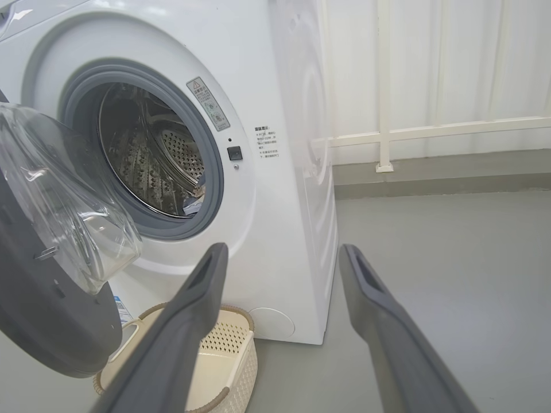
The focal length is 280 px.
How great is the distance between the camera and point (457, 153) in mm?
1304

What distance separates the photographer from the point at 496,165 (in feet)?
3.798

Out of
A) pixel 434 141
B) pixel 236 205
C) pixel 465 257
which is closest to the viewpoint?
pixel 236 205

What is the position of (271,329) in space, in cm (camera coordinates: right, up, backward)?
(-1.0, -28.0, -62.1)

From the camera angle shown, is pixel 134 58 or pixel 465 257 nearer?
pixel 134 58

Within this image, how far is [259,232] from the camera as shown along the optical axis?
1.642 ft

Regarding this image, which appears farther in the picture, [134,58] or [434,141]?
[434,141]

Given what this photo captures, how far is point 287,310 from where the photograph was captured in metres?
0.576

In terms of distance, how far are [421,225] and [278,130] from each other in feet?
2.620

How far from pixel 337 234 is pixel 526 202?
0.701 m

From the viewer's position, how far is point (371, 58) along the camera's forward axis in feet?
3.882

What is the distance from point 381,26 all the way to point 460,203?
73.8cm

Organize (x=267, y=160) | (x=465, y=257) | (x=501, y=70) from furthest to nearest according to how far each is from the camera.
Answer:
(x=501, y=70)
(x=465, y=257)
(x=267, y=160)

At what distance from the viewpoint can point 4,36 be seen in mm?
460

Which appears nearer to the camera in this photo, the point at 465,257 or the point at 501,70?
the point at 465,257

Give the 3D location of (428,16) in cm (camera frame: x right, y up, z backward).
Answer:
(56.7, 70.4, -107.9)

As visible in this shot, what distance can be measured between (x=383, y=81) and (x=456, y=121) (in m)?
0.353

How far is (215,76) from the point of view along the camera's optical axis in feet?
1.308

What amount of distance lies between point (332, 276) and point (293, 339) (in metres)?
0.232

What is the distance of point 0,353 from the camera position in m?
0.785

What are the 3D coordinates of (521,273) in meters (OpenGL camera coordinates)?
(0.645, -0.174, -0.711)

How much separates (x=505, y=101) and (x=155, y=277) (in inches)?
54.89

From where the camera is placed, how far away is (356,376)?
1.808ft
